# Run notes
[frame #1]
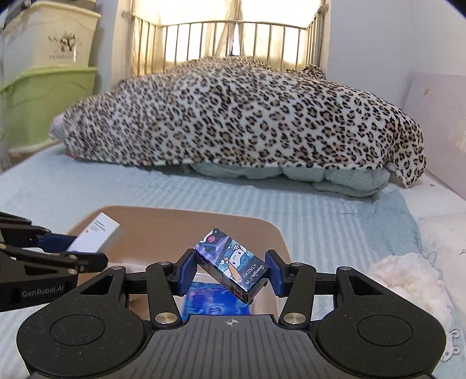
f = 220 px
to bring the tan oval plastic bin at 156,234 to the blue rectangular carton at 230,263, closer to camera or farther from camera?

Closer

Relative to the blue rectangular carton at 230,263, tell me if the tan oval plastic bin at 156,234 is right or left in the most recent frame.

Left

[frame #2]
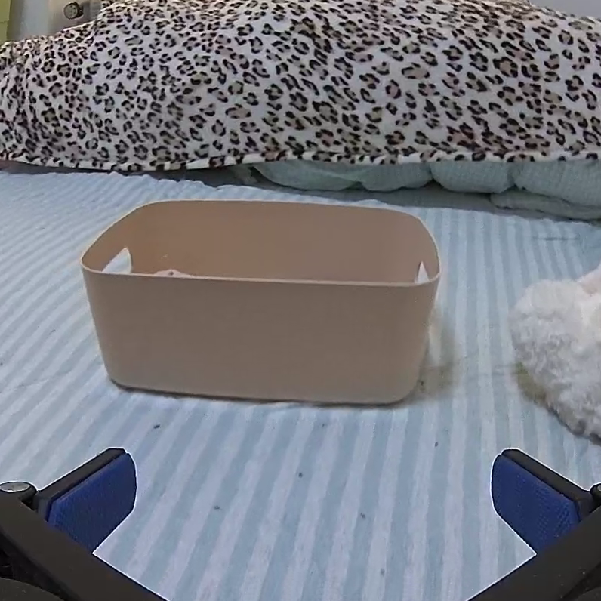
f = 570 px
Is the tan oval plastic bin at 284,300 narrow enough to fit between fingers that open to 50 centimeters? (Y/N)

Y

